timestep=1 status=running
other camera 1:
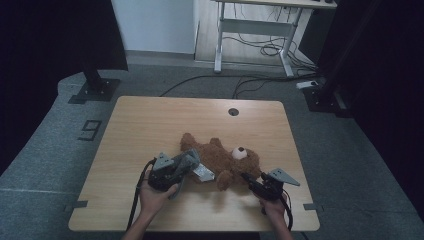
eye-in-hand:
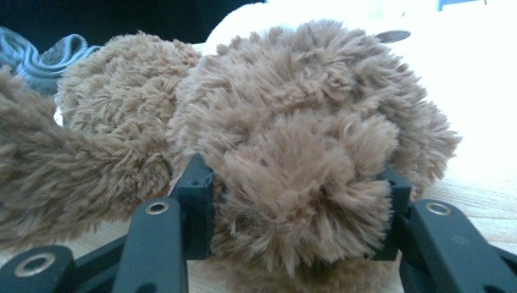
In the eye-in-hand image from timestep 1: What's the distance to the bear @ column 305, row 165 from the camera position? 70 mm.
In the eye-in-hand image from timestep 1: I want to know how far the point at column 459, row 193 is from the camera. 149 mm.
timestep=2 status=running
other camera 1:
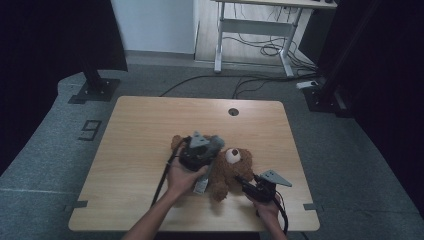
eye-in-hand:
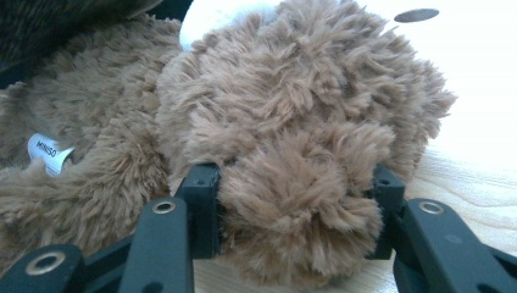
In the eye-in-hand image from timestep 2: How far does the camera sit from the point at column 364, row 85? 83 mm.
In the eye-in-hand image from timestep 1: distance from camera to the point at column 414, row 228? 63 mm.
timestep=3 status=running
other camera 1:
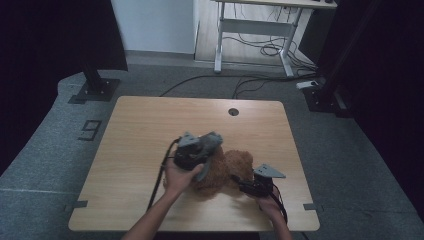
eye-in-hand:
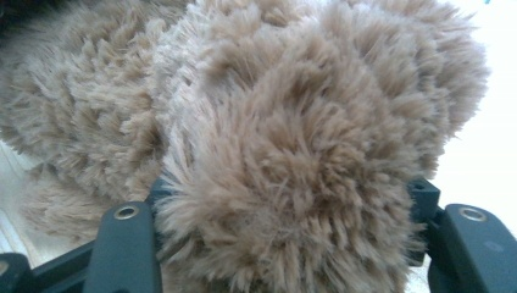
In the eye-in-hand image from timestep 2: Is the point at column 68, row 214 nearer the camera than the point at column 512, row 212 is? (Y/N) Y.
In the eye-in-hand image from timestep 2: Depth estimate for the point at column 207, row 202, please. 73 mm.
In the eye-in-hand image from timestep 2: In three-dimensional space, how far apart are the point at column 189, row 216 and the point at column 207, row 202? 6 mm.
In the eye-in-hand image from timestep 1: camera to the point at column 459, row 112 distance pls 204 mm.
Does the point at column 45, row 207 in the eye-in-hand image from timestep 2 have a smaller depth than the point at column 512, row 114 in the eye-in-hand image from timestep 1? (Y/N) Y.
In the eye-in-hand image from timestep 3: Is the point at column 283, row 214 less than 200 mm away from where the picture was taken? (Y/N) Y.
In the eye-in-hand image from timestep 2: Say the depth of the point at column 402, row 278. 65 mm.
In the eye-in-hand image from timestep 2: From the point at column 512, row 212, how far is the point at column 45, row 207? 194 mm.
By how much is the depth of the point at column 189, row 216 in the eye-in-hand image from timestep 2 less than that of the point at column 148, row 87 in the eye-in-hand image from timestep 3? 29 mm.
